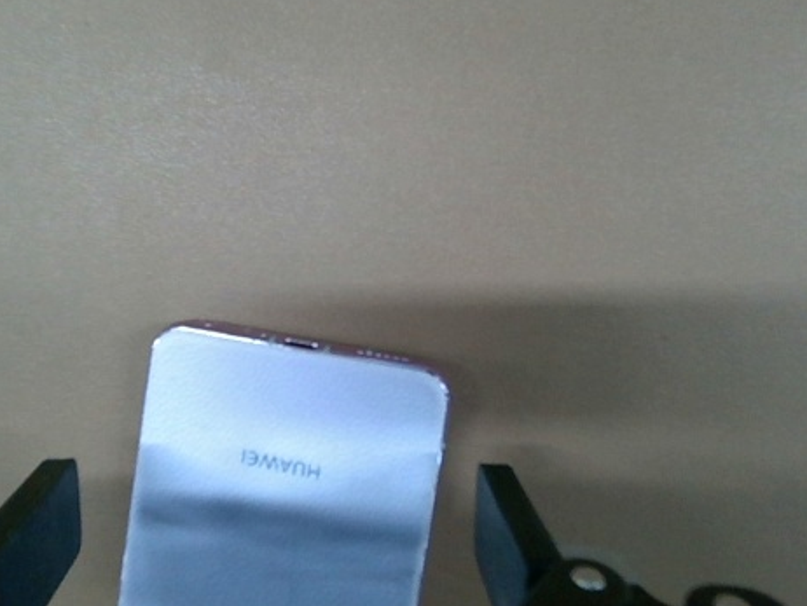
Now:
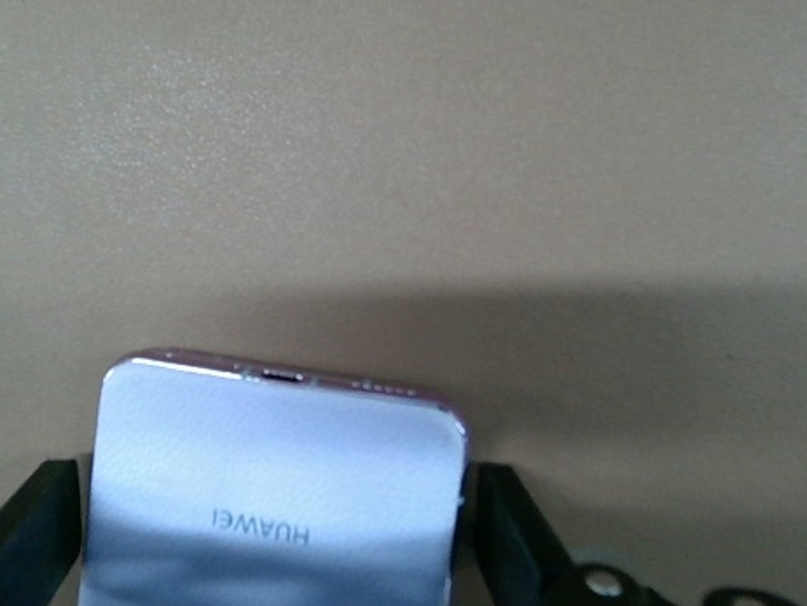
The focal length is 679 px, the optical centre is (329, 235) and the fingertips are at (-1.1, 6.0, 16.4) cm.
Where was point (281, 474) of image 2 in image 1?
[298, 423]
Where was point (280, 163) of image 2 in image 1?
[301, 169]
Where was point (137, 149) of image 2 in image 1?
[181, 153]
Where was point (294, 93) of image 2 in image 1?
[314, 112]
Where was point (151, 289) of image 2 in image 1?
[190, 270]
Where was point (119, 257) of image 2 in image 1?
[164, 243]
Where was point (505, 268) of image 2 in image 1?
[486, 261]
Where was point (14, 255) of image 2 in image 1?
[75, 239]
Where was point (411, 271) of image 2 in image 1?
[408, 262]
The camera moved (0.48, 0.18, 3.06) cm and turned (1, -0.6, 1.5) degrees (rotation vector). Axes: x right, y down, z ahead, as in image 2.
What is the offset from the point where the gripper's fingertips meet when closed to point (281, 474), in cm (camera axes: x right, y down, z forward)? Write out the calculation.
In image 1: (298, 423)
Lens distortion: small
With the camera's turn undone = (298, 423) rotated by (-1, 0.6, -1.5) degrees = (310, 436)
Parallax in y = 436 - 474 = -38 px
Pixels from centre = 436 - 235 = 201 px
Depth = (focal length × move down - pixels from centre × move ahead) / parallax = (679 × 0.18 - 201 × 3.06) / (-38) = (122.22 - 615.06) / (-38) = -492.84 / (-38) = 13.0 cm
Right of the camera = (x - centre x) × depth / focal length = (281 - 329) × 13.0 / 679 = -0.9 cm
Down from the camera = (y - centre y) × depth / focal length = (474 - 235) × 13.0 / 679 = 4.6 cm
From the fingertips = (right, down, depth) - fingertips = (-0.9, 4.6, 13.0) - (-1.1, 6.0, 16.4) = (0.2, -1.4, -3.4) cm
Is that point where the fingertips would close? maybe
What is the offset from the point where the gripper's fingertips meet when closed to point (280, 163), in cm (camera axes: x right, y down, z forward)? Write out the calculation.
In image 1: (301, 169)
Lens distortion: small
With the camera's turn undone = (301, 169) rotated by (-1, 0.6, -1.5) degrees = (307, 182)
Parallax in x = 307 - 280 = 27 px
Pixels from centre = 307 - 329 = -22 px
Depth = (focal length × move right - pixels from centre × move ahead) / parallax = (679 × 0.48 - (-22) × 3.06) / 27 = (325.92 - (-67.32)) / 27 = 393.24 / 27 = 14.6 cm
Right of the camera = (x - centre x) × depth / focal length = (280 - 329) × 14.6 / 679 = -1.1 cm
Down from the camera = (y - centre y) × depth / focal length = (163 - 235) × 14.6 / 679 = -1.5 cm
From the fingertips = (right, down, depth) - fingertips = (-1.1, -1.5, 14.6) - (-1.1, 6.0, 16.4) = (0.0, -7.5, -1.8) cm
Is that point where the fingertips would close? no
